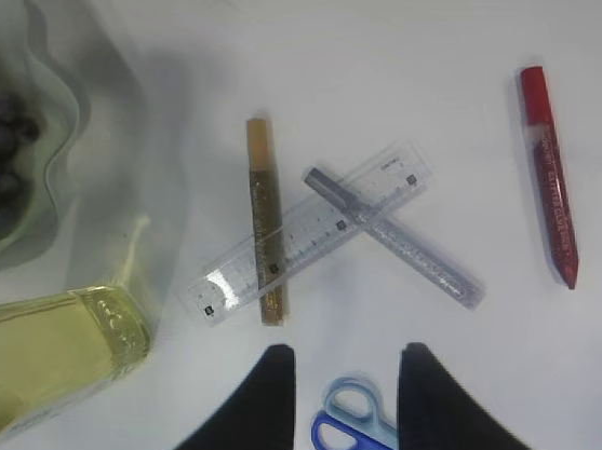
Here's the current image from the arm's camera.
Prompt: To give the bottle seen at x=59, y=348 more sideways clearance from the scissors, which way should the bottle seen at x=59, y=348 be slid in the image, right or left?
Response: Left

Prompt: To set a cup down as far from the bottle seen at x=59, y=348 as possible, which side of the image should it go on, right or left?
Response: Right

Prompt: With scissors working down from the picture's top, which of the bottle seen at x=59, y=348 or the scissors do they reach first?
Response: The bottle

